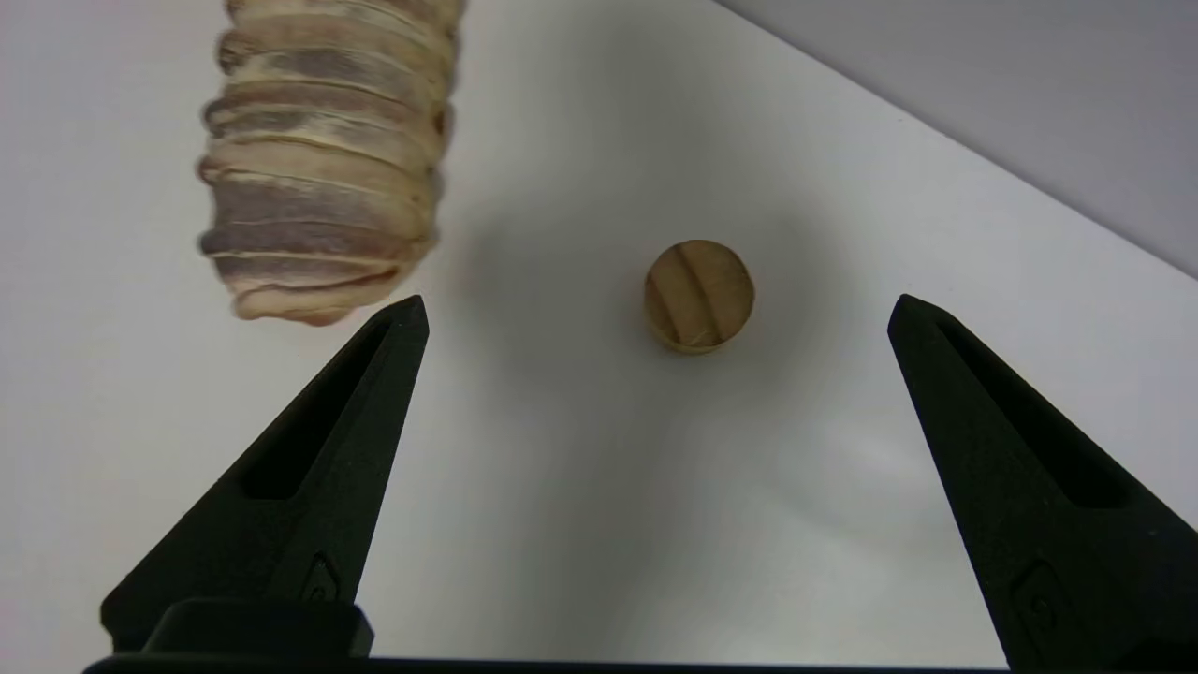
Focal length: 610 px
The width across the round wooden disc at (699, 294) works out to 1.3 in.
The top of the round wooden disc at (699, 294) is 0.8 in above the tabletop.
